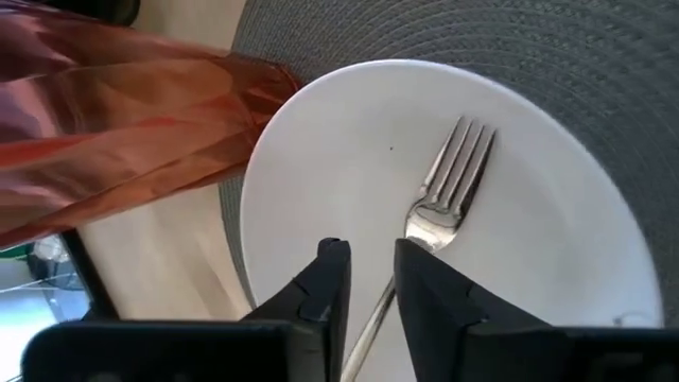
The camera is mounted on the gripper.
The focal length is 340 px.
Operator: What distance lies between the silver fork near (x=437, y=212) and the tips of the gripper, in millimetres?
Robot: 66 mm
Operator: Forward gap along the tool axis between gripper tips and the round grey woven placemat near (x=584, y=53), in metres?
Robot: 0.044 m
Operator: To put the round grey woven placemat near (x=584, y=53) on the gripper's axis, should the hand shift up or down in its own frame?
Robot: up
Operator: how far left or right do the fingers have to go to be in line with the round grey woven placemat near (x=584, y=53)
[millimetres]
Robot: 82 mm right
